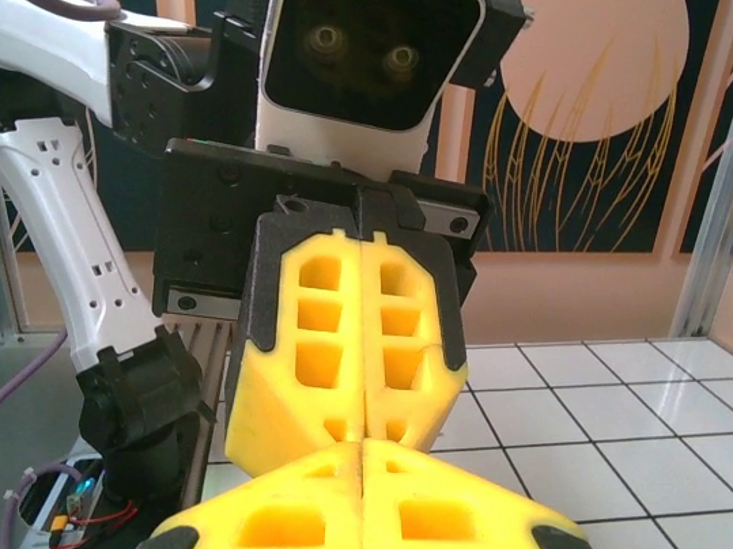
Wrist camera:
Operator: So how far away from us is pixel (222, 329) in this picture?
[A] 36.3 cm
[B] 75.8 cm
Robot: B
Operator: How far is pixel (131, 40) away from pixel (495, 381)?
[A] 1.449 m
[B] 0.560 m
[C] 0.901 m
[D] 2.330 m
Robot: B
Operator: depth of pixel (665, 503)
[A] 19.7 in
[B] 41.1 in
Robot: A
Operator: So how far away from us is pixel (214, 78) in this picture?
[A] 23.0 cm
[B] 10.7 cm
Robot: A
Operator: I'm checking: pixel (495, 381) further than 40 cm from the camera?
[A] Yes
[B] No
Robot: A
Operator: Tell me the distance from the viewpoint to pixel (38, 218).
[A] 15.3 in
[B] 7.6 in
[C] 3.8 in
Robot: A
